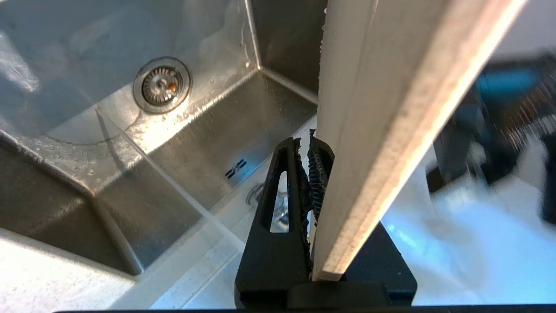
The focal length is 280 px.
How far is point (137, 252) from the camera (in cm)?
48.5
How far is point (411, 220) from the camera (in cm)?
57.9
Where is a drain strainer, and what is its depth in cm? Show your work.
Position in the image: (163, 79)
Edges: (138, 104), (185, 65)
Size in the image = √((185 - 138)² + (104 - 65)²) = 61 px
Actual size ≈ 11.7 cm
Depth = focal length × actual size / size in the image = 280 × 11.7 / 61 = 53.7 cm
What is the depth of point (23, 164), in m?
0.414
